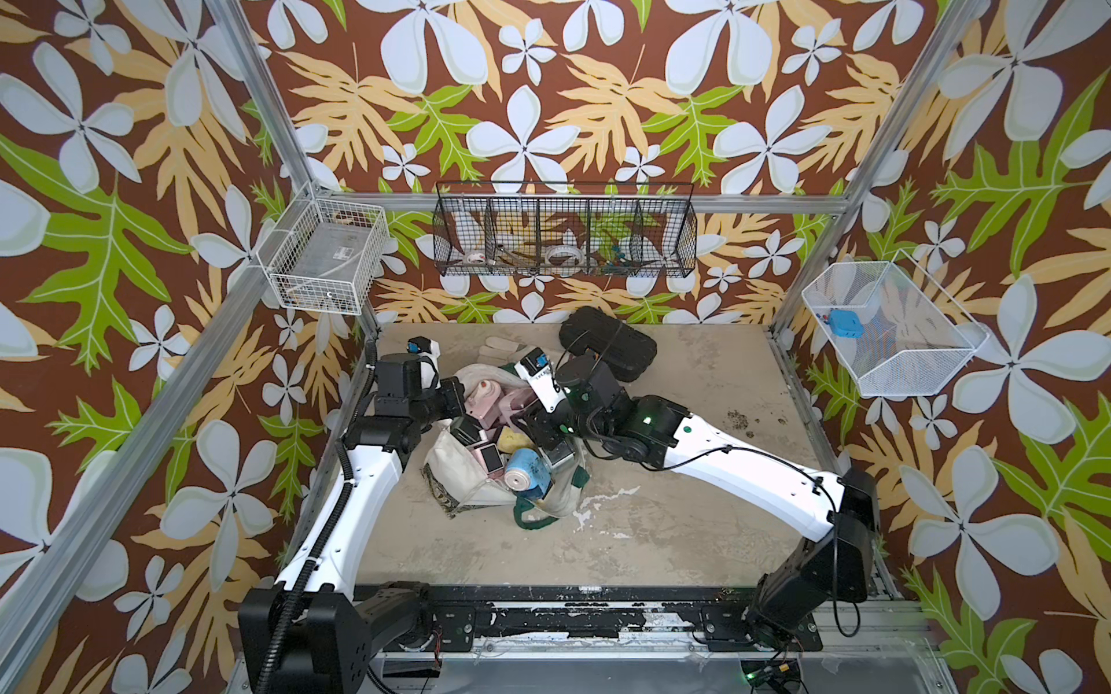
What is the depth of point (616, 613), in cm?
77.6
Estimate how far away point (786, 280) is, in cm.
114.6
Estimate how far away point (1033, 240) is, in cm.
59.2
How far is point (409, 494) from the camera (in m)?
0.92
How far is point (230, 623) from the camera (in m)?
0.71
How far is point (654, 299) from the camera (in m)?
1.20
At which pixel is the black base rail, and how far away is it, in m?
(452, 620), 0.763 m
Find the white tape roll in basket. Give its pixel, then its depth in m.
(574, 254), 0.996 m
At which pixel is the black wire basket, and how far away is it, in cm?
(490, 228), 98.5 cm
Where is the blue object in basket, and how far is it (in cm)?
(845, 323), 87.6 cm
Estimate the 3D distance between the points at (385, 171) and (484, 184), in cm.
21.4
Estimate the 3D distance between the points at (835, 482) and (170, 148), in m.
0.96
